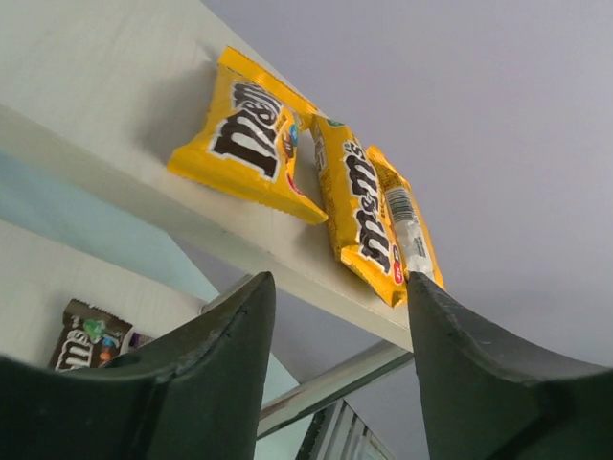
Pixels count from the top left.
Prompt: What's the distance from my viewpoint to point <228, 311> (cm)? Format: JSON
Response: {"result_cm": 10.6}

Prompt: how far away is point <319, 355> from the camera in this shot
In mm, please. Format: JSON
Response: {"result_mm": 697}

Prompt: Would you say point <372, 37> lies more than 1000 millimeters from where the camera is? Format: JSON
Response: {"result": false}

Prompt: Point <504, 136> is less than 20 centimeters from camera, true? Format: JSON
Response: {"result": false}

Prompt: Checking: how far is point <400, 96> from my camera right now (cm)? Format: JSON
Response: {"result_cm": 52.1}

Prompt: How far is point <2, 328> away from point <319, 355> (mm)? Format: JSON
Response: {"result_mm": 456}

